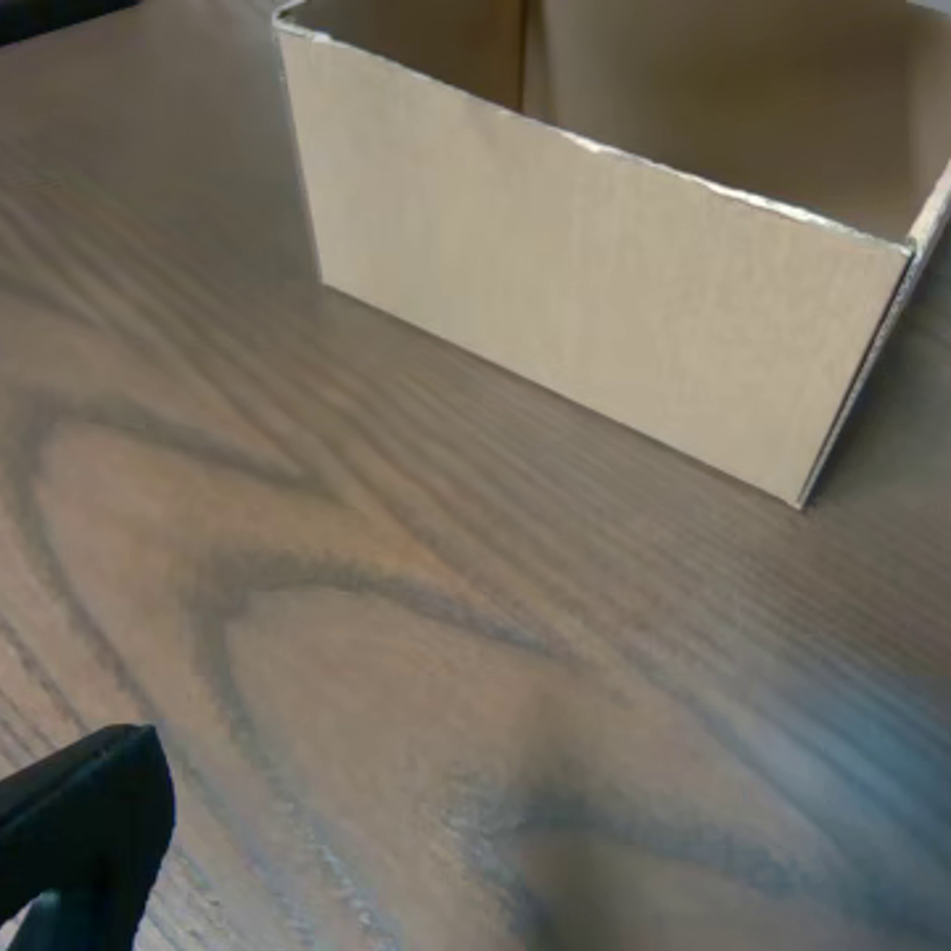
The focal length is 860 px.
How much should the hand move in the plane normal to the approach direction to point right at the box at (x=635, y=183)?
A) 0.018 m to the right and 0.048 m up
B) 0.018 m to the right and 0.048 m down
A
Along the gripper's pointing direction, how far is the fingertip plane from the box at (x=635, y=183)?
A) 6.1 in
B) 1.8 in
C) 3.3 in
A
